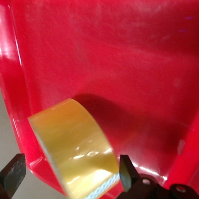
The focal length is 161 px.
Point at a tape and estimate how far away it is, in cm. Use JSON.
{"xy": [75, 145], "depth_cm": 14.3}
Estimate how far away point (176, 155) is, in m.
0.166
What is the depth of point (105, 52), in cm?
15.4
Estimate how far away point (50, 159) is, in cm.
13.7
